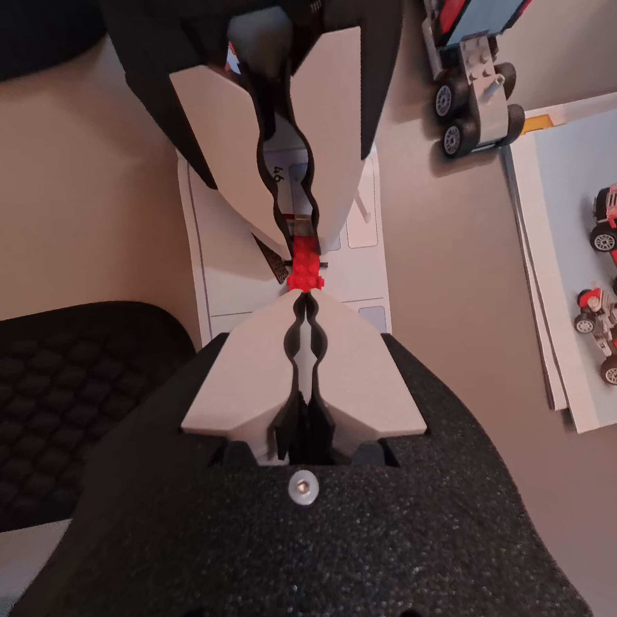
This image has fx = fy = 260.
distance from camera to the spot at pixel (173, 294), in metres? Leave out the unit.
0.169
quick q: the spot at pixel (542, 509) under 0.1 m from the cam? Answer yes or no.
No.
